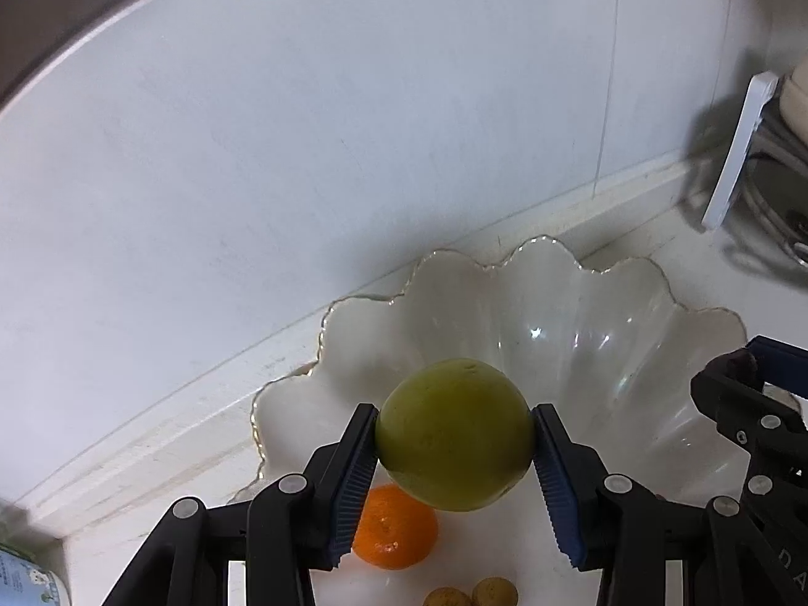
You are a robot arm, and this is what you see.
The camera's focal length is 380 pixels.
**A card covers exactly one half of the image, left or right. Which half must it be if the part of the scalloped bowl at x=600, y=345 is hidden?**
right

**With focus locked on the large green round fruit at x=457, y=429, does the orange fruit at x=398, y=527 sit behind the focus or in front of the focus?**
behind the focus

**Using screen coordinates where y increases downward, is the dy needed to move a cursor from the orange fruit at x=398, y=527 to the large green round fruit at x=457, y=429 negative or positive?**
negative

